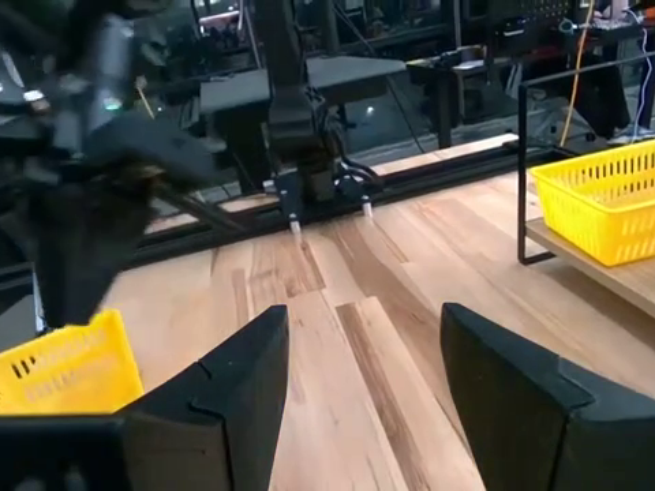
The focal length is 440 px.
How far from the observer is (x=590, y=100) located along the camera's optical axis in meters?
2.875

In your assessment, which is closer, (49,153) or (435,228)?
(49,153)

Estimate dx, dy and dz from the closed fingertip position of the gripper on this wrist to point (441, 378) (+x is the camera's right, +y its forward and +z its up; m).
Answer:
(0.078, 0.232, -0.084)

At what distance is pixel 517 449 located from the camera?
0.071m

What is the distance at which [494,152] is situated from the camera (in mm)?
723

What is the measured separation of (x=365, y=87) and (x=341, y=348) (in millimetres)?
750

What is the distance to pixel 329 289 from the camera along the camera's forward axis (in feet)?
1.588

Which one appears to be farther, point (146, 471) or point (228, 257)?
point (228, 257)

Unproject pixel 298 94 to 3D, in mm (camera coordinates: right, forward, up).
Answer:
(-36, 538, 183)

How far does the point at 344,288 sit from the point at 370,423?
18.3 centimetres

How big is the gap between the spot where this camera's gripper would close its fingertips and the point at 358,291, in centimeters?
36.4

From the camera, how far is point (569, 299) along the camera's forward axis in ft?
1.297

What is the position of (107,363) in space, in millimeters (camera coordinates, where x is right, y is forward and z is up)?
(-198, 396, -106)

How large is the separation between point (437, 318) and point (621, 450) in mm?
366

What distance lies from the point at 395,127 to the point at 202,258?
123.05 inches

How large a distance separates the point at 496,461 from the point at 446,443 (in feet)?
0.774

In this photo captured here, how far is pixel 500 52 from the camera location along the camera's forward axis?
2.167 metres

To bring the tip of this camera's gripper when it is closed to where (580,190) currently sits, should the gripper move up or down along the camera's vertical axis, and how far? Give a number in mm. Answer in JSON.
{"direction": "up", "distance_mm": 74}

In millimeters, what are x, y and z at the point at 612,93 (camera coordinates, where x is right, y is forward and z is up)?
(1780, 2746, 953)

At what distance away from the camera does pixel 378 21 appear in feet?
11.348

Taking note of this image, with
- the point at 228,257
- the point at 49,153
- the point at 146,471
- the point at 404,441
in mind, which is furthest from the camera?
the point at 228,257

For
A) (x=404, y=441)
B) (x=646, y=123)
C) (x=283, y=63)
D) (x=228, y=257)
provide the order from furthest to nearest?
(x=646, y=123) > (x=228, y=257) > (x=283, y=63) > (x=404, y=441)

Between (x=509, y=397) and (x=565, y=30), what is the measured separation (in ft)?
8.423

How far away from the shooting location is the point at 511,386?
0.239 ft

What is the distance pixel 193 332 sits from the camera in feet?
1.507

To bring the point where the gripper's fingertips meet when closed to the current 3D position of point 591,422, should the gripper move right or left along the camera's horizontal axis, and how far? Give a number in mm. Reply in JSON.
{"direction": "right", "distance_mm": 23}

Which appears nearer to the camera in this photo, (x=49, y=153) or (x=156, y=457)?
(x=156, y=457)
